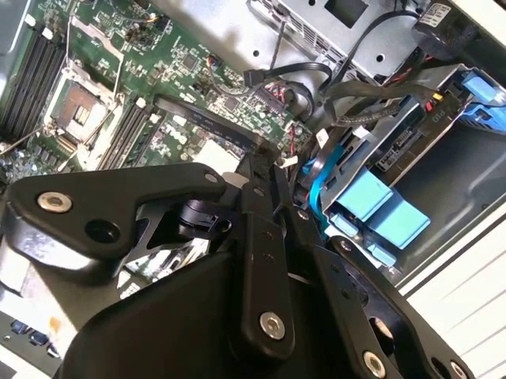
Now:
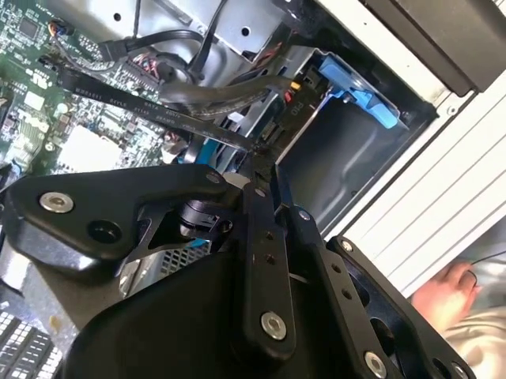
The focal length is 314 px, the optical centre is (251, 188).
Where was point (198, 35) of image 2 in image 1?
[325, 67]
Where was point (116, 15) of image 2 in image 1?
[255, 52]
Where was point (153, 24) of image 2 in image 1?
[284, 59]
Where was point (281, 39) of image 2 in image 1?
[411, 65]
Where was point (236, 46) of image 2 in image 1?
[370, 70]
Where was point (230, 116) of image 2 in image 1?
[355, 131]
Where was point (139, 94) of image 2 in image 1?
[265, 115]
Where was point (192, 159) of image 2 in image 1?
[320, 167]
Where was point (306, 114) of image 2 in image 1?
[443, 124]
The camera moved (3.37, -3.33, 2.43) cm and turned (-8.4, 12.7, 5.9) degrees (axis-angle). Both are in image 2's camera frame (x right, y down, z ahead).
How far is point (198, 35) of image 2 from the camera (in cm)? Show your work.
Same point in image 1: (325, 67)
Lens distortion: small
Corrected for the turn = (325, 67) rotated by (8.4, -12.7, -5.9) degrees = (241, 10)
Parallax in x = 241 − 198 = 43 px
Pixels from centre = 241 − 251 = -10 px
Depth = (focal length × move right − pixels from centre × move ahead) ÷ parallax = (314 × 3.37 − (-10) × 2.43) ÷ 43 = (1058.18 − (-24.3)) ÷ 43 = 1082.48 ÷ 43 = 25.2 cm
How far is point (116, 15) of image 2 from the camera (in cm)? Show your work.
Same point in image 1: (255, 52)
Lens distortion: small
Corrected for the turn = (255, 52) rotated by (8.4, -12.7, -5.9) degrees = (164, -8)
Parallax in x = 164 − 116 = 48 px
Pixels from centre = 164 − 251 = -87 px
Depth = (focal length × move right − pixels from centre × move ahead) ÷ parallax = (314 × 3.37 − (-87) × 2.43) ÷ 48 = (1058.18 − (-211.41)) ÷ 48 = 1269.59 ÷ 48 = 26.4 cm
